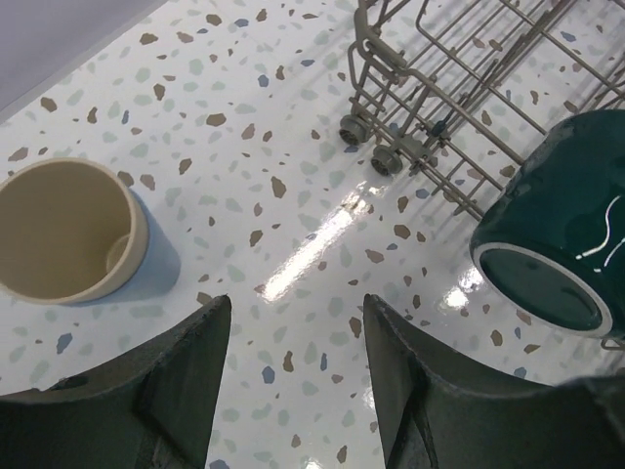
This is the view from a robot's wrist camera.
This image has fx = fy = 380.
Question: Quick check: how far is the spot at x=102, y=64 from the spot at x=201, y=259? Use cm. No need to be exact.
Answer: 25 cm

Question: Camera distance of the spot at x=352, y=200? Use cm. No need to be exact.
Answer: 41 cm

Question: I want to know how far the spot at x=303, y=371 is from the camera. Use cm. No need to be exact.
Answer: 36 cm

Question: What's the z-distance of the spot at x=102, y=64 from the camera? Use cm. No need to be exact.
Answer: 41 cm

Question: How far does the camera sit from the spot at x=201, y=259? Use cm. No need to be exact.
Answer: 38 cm

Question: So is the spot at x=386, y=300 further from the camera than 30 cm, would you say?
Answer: yes

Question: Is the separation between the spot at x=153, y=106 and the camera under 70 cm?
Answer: yes

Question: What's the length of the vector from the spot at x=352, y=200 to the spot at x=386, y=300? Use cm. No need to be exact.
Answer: 11 cm

